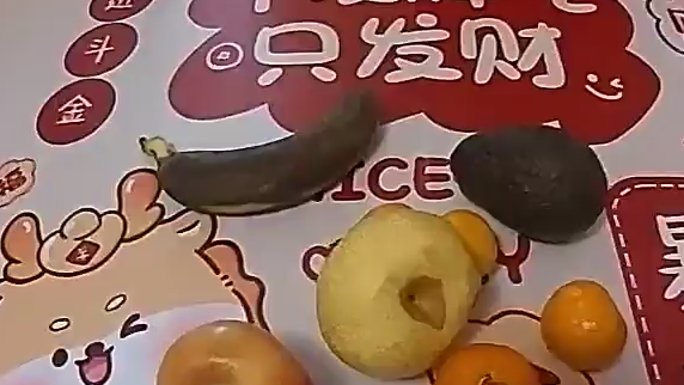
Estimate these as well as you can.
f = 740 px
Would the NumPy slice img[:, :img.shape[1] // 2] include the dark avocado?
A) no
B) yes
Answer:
A)
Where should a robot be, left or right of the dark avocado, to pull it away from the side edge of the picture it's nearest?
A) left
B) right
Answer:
A)
